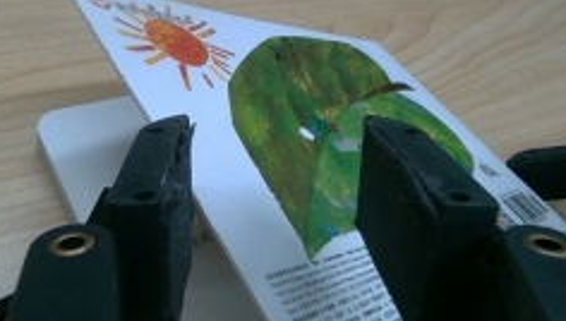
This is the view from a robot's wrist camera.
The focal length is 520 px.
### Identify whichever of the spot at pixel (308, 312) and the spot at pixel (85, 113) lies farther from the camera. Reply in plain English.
Comparing how far the spot at pixel (308, 312) and the spot at pixel (85, 113) are from the camera, the farther is the spot at pixel (85, 113).

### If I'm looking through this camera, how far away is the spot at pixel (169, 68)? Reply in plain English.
The estimated depth of the spot at pixel (169, 68) from the camera is 6.5 inches.

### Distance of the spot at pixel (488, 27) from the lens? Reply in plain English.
The spot at pixel (488, 27) lies at roughly 14.9 inches from the camera.

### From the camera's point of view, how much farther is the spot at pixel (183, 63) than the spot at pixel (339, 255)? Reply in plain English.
The depth gap between the spot at pixel (339, 255) and the farther spot at pixel (183, 63) is 1.6 inches.

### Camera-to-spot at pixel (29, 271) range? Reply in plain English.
The camera is separated from the spot at pixel (29, 271) by 2.4 inches.

